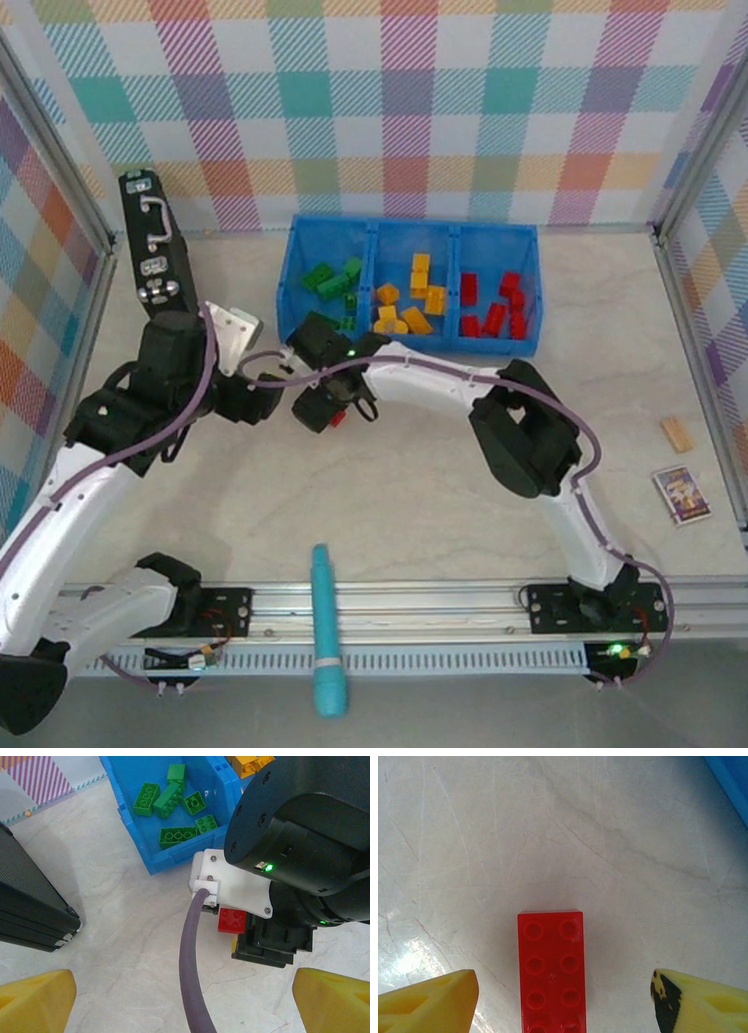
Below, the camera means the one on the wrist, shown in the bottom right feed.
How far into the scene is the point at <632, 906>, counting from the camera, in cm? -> 13.1 centimeters.
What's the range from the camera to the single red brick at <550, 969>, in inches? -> It's 4.3 inches away.
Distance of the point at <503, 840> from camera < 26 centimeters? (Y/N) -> Y.
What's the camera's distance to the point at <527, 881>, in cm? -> I'd say 12.7 centimeters.
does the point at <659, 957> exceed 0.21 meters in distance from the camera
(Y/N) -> N.
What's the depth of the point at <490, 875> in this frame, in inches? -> 4.9 inches or so.
